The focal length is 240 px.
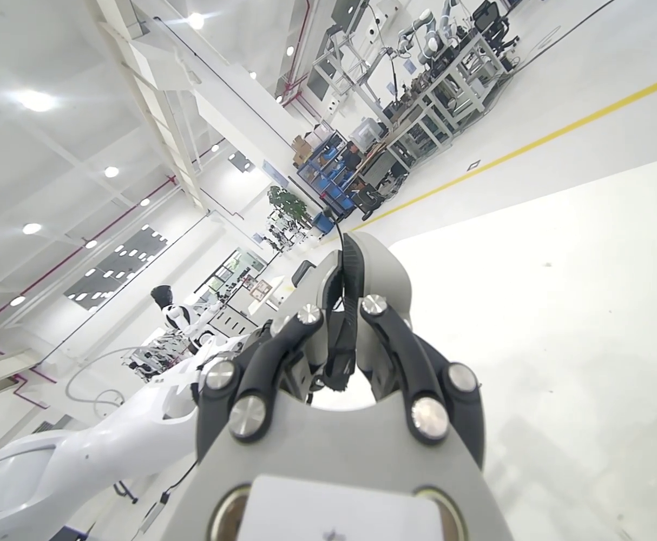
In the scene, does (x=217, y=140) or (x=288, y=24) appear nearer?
(x=288, y=24)

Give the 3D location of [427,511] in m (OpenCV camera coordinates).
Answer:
(0.018, 0.044, 0.048)

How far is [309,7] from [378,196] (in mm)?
4763

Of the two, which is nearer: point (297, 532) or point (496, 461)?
point (297, 532)

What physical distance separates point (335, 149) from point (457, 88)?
83.82 inches

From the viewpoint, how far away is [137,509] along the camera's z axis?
10.462 feet

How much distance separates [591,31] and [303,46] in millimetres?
5503

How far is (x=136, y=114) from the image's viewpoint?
485.7 centimetres

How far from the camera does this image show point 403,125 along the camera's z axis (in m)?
3.677

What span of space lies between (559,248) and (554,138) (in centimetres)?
205.3

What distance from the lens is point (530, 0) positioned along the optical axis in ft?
12.363

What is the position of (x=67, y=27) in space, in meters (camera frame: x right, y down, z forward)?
(-3.640, -3.405, 3.214)

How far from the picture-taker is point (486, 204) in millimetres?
1737

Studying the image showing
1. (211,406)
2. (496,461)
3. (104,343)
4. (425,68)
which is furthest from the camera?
(104,343)

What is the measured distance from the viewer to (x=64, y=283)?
5900 millimetres

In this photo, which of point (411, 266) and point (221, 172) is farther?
point (221, 172)

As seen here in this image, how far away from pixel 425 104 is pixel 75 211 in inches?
283.97

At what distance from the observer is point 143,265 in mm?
6445

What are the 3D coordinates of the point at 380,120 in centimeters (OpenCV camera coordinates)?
(96.3, -278.8, 411.4)

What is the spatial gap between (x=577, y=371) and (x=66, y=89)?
6.269m

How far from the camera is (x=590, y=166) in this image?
120.9 centimetres

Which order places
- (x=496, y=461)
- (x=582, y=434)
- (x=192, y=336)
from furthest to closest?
(x=192, y=336) > (x=496, y=461) > (x=582, y=434)

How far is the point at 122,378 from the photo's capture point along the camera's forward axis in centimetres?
490.4
